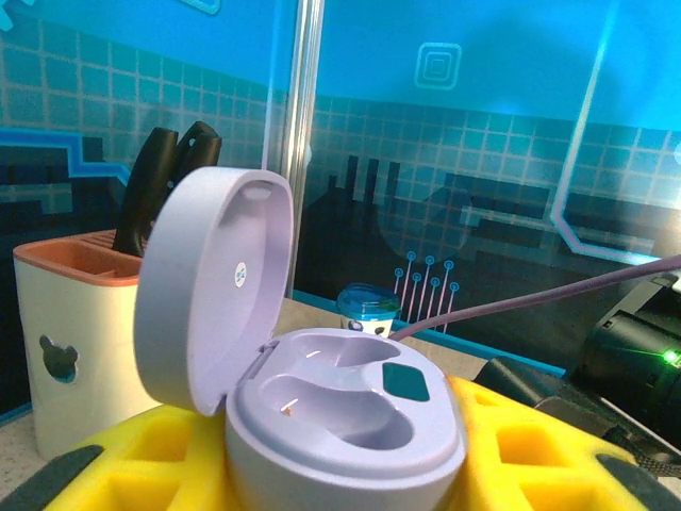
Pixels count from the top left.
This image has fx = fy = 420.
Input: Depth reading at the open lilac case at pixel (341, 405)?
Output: 2.7 in.
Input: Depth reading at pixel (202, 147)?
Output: 14.0 in.
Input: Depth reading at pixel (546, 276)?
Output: 28.1 in.
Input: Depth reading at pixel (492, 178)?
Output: 28.4 in.
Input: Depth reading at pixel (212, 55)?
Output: 24.4 in.
